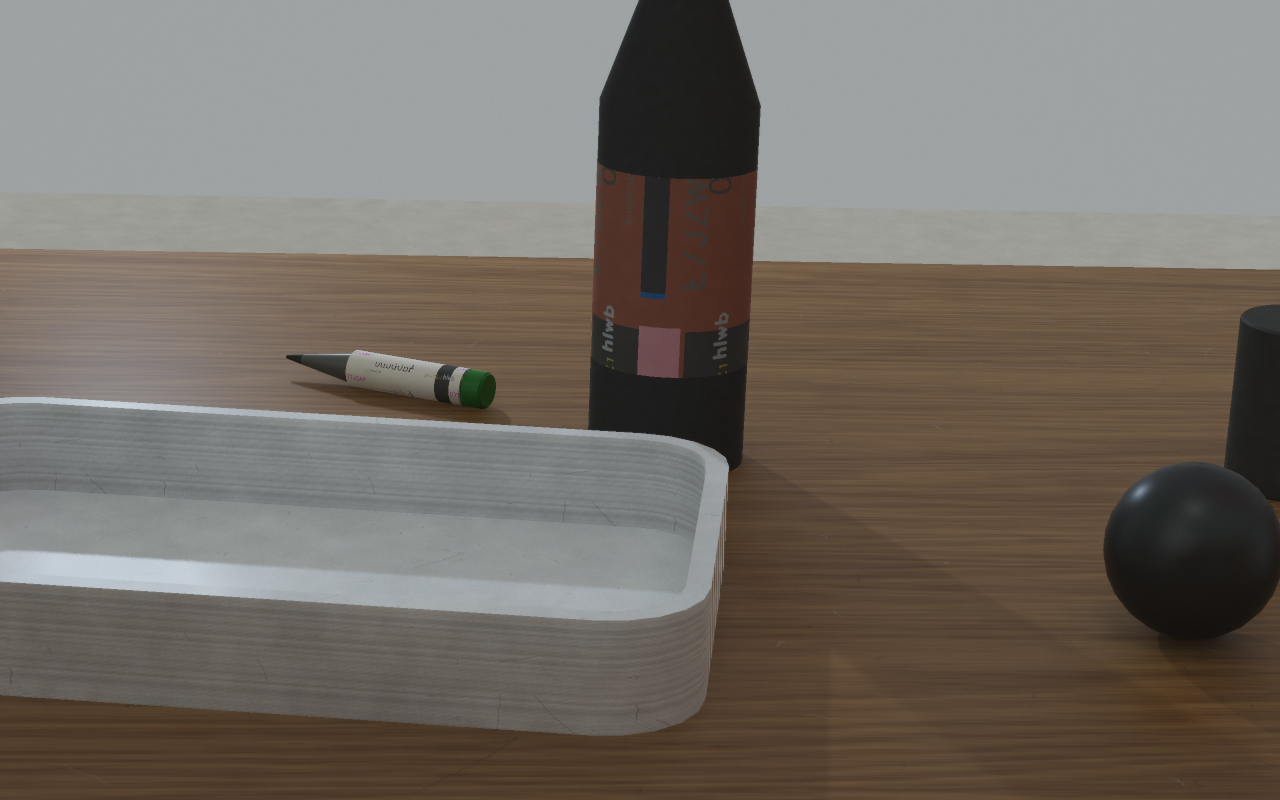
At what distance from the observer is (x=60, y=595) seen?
0.725 metres

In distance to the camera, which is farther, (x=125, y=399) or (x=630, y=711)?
(x=125, y=399)

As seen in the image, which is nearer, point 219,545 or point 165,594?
point 165,594

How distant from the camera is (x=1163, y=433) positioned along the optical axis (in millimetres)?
1032

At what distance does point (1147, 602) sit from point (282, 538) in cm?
29.0

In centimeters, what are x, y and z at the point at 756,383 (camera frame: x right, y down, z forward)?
(5.0, -0.7, 107.9)

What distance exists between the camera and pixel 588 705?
72.1 cm

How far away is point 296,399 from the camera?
1.031m

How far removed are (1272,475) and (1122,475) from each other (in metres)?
0.057

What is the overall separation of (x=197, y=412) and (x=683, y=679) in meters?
0.243

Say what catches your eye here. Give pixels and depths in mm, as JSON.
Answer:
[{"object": "marker", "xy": [406, 376], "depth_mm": 1032}]

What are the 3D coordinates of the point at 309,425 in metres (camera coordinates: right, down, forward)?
(-0.116, 0.009, 0.887)

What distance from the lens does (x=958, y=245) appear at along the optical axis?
534.7 cm

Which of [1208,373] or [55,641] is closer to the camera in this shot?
[55,641]

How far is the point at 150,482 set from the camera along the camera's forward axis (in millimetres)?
897

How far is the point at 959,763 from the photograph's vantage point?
2.346 ft

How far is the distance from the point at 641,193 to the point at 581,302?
0.928 feet

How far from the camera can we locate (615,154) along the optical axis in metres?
0.925
